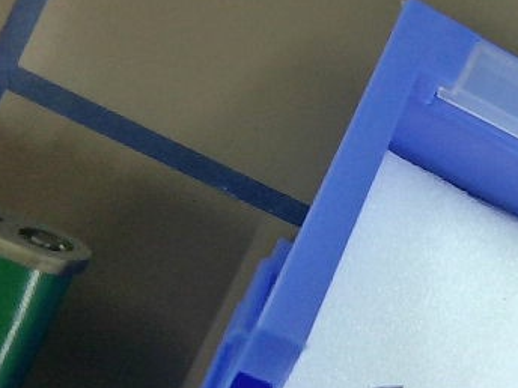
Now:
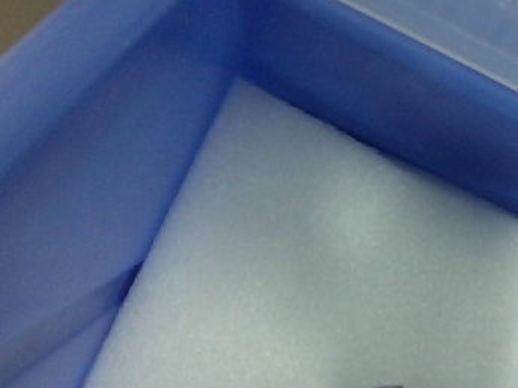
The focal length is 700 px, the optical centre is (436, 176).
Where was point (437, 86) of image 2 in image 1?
out of view
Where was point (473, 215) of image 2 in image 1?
out of view
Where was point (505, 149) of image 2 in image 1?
out of view
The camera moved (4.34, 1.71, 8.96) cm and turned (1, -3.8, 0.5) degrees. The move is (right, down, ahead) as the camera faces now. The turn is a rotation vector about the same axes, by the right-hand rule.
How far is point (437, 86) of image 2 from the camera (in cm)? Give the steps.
In image 1: out of view, so can't triangulate
Depth ~ 14.5 cm
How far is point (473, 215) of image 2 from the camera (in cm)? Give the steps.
In image 1: out of view, so can't triangulate
Depth ~ 18.2 cm
